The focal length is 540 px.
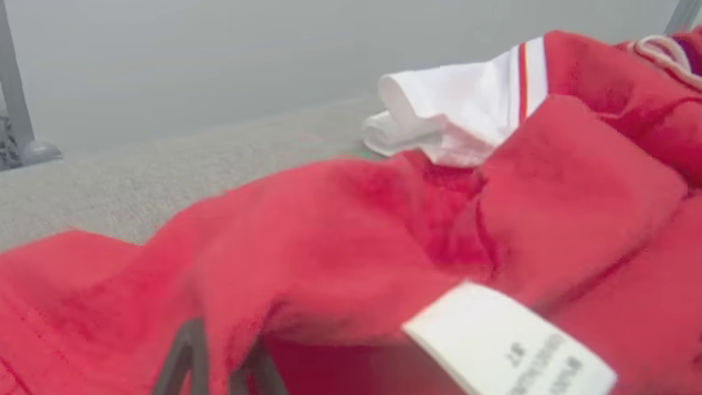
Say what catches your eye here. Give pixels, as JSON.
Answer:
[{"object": "garment", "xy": [362, 250]}]

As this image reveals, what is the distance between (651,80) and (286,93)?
0.444 m

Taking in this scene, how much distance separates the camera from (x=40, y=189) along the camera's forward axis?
0.232 m

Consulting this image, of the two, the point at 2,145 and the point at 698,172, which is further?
the point at 2,145

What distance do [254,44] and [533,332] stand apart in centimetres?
54.6

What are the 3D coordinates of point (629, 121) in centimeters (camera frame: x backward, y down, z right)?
(-25.1, -2.8, 10.9)

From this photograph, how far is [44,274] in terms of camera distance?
0.477 ft

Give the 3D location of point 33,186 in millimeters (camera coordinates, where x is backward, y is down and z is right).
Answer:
(-234, -8, -145)

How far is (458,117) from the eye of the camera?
25.3 cm

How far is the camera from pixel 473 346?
102 mm

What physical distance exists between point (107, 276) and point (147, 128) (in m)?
0.451

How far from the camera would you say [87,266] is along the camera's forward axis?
0.506ft

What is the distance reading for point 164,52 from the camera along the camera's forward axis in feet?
1.785

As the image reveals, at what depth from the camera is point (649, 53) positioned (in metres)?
0.295

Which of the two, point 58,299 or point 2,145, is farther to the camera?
point 2,145

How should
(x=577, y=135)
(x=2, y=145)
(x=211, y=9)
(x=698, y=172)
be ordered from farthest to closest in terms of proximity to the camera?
(x=211, y=9) > (x=2, y=145) > (x=698, y=172) > (x=577, y=135)

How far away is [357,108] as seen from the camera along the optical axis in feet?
1.145

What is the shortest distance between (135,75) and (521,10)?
1.685 ft
